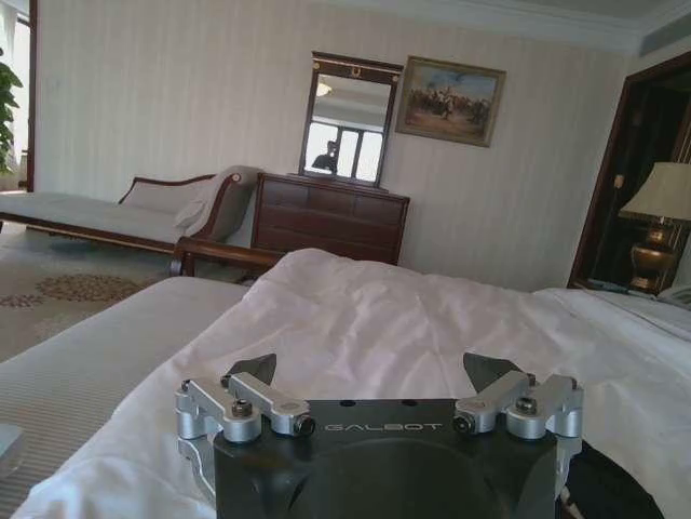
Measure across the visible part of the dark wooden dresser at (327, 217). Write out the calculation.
Physical size ≈ 112.2 cm
Edges: (255, 209), (403, 226)
Apparent size = √((403 − 255)² + (226 − 209)²) = 149 px
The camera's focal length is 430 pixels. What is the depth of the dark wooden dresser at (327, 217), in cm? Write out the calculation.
Depth = focal length × physical size / apparent size = 430 × 112.2 / 149 = 323.8 cm
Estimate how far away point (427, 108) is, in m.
3.454
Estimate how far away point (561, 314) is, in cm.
138.1
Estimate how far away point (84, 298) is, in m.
2.456
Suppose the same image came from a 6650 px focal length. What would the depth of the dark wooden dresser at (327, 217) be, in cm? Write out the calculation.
Depth = focal length × physical size / apparent size = 6650 × 112.2 / 149 = 5007.6 cm
